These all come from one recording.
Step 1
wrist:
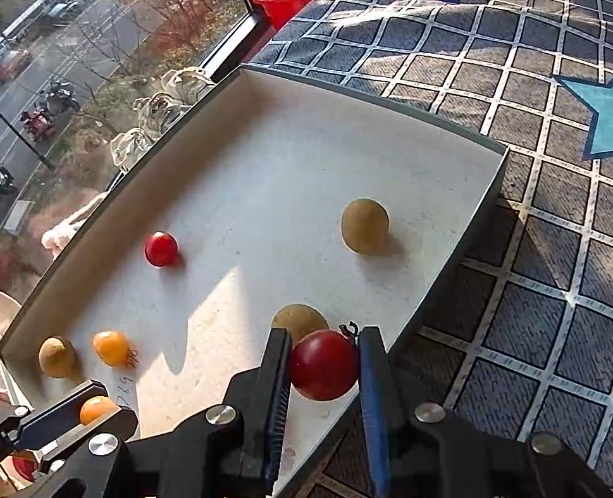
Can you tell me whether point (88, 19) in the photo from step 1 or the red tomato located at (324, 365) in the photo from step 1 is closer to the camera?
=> the red tomato located at (324, 365) in the photo from step 1
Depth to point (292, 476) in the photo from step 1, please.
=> Approximately 12.8 cm.
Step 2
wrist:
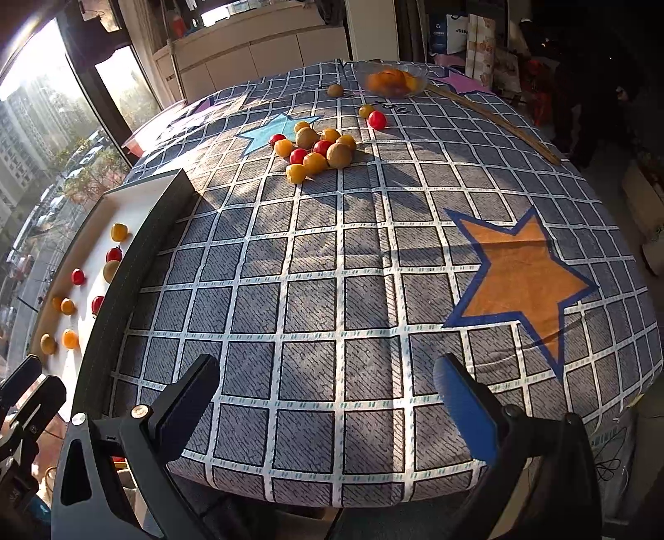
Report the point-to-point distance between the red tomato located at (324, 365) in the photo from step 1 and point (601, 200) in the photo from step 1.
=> Roughly 19.0 cm in a straight line.
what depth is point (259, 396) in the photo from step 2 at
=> I'd estimate 14.1 cm.
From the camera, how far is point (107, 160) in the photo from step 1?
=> 93.7 cm.
